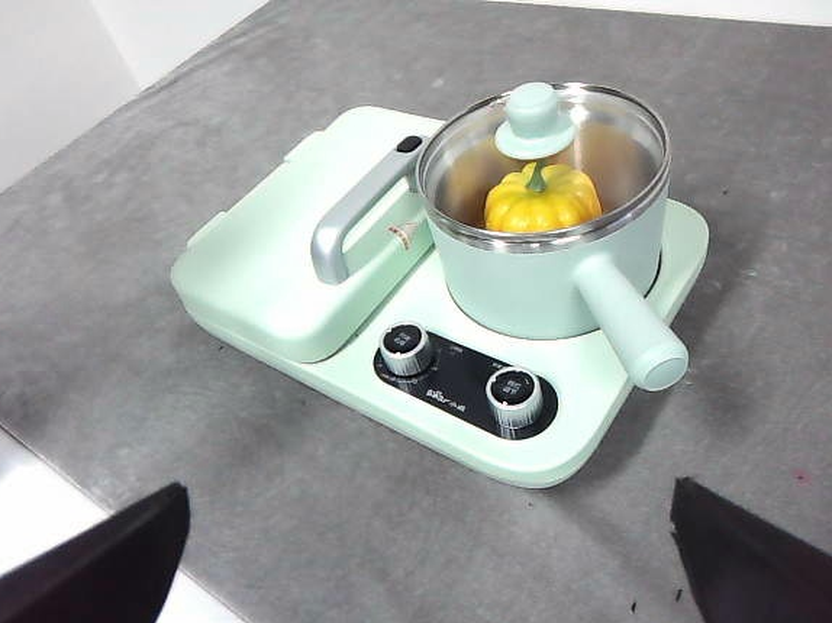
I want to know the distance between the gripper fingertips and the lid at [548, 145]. Approximately 0.308 m.
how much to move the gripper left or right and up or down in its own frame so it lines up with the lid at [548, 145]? 0.070 m right, 0.043 m up.
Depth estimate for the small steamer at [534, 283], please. Approximately 0.394 m.
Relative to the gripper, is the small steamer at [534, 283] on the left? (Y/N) N.
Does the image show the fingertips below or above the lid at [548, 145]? Below.
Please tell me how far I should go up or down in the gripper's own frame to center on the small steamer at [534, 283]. 0.035 m down.
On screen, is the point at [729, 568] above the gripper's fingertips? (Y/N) N.
